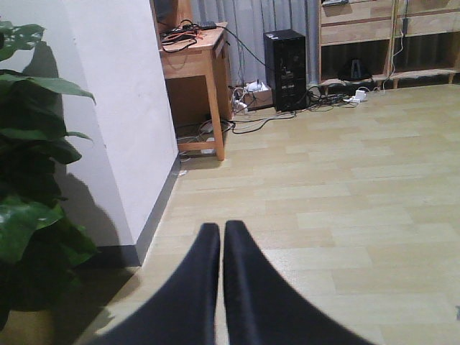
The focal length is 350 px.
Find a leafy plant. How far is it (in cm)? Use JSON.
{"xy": [28, 179], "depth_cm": 100.8}
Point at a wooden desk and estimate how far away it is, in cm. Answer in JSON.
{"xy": [194, 65], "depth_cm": 207.4}
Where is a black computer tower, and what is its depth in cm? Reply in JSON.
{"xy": [287, 68], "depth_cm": 283.9}
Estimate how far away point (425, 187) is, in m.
1.767
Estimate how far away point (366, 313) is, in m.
1.161
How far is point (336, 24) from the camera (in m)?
2.955
